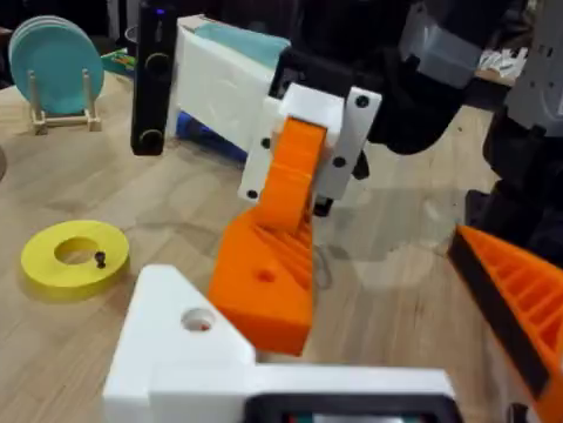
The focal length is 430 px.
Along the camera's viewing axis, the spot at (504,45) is 66.7 inches out.
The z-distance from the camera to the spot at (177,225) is 17.5 inches.
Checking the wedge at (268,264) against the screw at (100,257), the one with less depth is the wedge.
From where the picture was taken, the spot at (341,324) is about 14.6 inches away.
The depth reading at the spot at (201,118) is 12.5 inches.
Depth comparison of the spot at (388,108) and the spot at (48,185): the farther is the spot at (48,185).
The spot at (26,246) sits 14.2 inches from the camera.
